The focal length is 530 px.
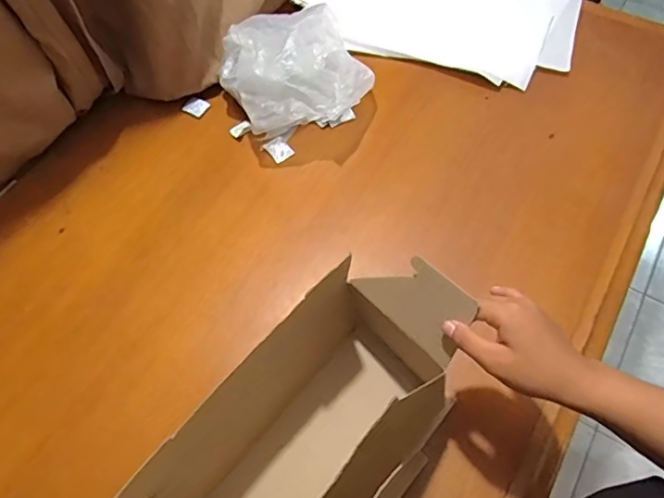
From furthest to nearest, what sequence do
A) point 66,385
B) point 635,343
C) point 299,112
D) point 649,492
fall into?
point 635,343, point 299,112, point 66,385, point 649,492

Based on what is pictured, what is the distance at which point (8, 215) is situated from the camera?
719 millimetres

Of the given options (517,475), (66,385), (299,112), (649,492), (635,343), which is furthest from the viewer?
(635,343)

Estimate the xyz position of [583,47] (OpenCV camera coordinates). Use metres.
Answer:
(0.383, -0.306, 0.784)

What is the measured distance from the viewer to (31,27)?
0.607 m

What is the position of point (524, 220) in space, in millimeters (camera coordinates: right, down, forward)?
(246, -36, 668)

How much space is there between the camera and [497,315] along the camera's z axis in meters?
0.427

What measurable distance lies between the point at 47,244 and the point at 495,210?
1.890ft

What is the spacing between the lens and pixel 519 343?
0.409 meters

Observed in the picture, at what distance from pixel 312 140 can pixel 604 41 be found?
47.6 cm

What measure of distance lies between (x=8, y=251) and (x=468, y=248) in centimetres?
58.1

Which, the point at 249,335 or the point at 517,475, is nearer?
the point at 517,475

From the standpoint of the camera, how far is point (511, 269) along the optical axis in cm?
62.7

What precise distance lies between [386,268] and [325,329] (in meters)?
0.105

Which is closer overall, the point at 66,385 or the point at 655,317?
the point at 66,385

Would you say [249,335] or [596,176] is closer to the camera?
[249,335]

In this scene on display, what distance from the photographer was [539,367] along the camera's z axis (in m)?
0.404

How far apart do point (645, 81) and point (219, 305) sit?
2.221 feet

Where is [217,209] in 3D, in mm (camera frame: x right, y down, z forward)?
(-151, -52, 702)

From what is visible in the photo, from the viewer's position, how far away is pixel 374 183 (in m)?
0.698

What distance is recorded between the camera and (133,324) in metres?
0.629

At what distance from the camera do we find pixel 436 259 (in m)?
0.635
